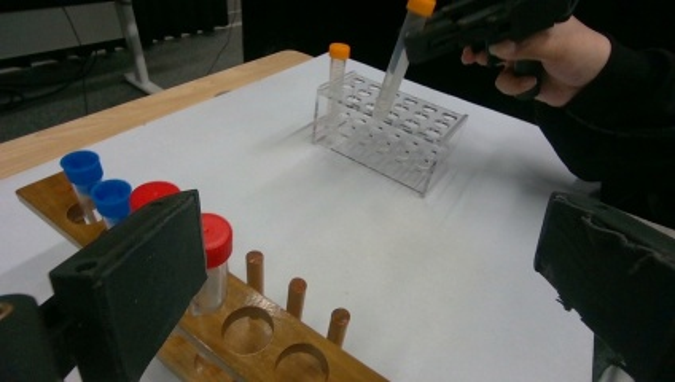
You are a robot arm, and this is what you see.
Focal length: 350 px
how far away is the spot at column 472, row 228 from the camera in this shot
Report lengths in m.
0.350 m.
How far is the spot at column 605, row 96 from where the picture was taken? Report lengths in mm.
312 mm.
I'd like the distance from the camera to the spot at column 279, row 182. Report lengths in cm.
36.7 cm.
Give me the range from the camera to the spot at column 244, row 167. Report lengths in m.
0.378 m.
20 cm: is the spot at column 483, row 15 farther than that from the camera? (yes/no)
Yes.
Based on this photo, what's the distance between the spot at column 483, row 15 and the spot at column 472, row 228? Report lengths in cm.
19.5 cm.
